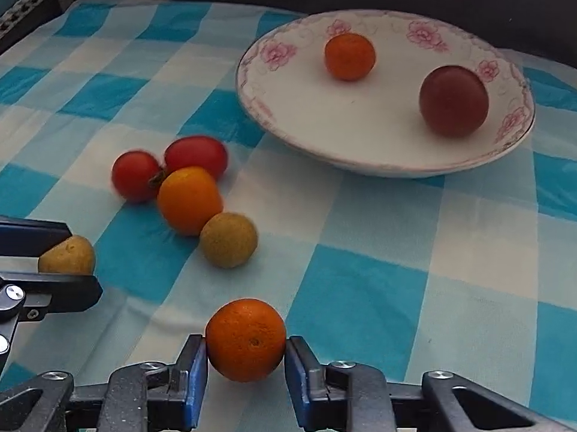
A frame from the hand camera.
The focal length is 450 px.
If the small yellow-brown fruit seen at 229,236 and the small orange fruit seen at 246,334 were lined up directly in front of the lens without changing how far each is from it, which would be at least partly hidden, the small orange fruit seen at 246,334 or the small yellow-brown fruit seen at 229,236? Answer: The small yellow-brown fruit
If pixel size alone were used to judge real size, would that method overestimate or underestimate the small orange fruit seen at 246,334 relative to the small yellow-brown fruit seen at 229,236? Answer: Overestimate
